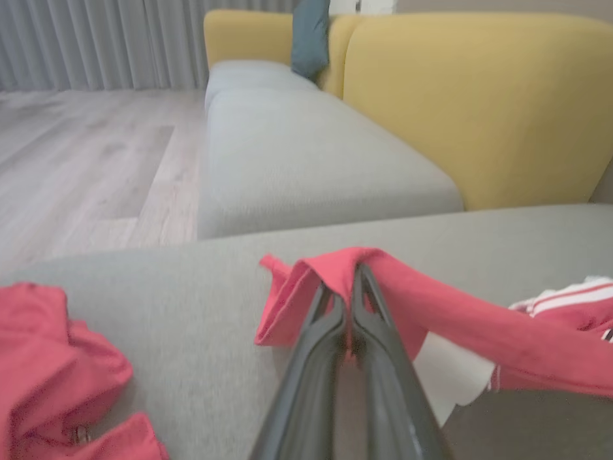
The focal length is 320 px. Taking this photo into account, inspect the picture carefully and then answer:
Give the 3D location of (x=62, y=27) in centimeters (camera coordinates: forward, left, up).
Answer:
(298.1, 210.0, 175.6)

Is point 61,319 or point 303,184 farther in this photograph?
point 303,184

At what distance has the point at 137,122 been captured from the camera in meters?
2.282

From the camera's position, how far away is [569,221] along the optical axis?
471mm

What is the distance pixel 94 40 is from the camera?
10.025ft

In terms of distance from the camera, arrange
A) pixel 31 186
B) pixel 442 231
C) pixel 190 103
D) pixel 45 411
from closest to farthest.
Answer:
1. pixel 45 411
2. pixel 442 231
3. pixel 31 186
4. pixel 190 103

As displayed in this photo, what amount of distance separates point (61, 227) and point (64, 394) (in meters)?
1.180

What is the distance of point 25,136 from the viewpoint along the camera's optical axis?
200.5cm

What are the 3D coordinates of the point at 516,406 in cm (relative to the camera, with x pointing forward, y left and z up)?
(21.4, -15.9, -13.4)

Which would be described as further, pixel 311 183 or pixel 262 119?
pixel 262 119

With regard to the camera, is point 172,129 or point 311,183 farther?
point 172,129

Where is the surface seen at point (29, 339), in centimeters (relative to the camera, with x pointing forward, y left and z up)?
(22.9, 18.9, -7.5)

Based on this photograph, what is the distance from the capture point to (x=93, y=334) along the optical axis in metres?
0.251

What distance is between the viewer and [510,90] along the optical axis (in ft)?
1.934

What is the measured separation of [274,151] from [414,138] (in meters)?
0.446

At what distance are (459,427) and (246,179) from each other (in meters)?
0.548

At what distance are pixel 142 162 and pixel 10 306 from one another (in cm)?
155.4

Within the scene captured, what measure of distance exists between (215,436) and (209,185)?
0.522 meters

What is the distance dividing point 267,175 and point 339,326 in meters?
0.594

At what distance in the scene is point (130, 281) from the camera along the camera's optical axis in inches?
14.18

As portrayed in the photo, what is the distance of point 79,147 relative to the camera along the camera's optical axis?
6.075 ft

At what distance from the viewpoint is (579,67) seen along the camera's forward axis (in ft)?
1.696

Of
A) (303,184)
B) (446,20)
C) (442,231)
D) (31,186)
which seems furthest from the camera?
(31,186)
